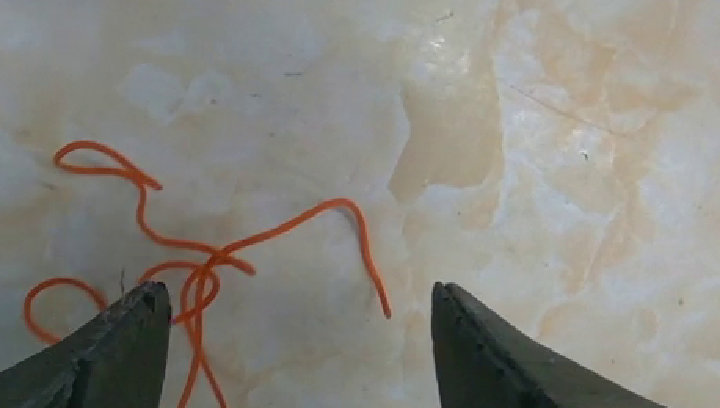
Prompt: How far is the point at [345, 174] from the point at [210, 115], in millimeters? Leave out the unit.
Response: 40

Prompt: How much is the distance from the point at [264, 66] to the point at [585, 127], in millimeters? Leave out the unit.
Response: 86

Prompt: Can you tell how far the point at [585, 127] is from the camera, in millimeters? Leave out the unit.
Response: 184

